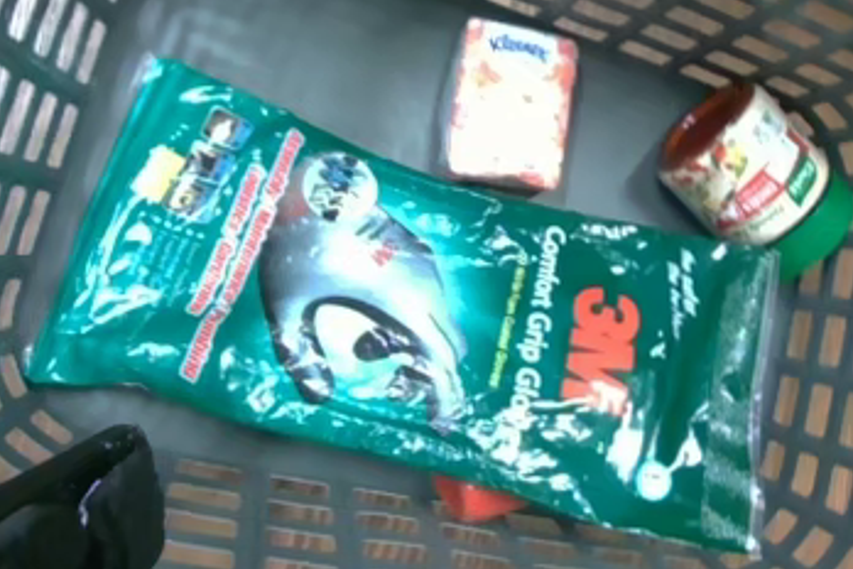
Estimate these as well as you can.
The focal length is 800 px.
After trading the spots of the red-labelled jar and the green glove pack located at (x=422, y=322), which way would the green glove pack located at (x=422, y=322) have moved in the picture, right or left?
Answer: Right.
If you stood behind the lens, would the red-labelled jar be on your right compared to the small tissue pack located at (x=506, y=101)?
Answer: Yes.
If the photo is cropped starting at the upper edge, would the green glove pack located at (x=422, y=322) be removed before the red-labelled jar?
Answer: No.
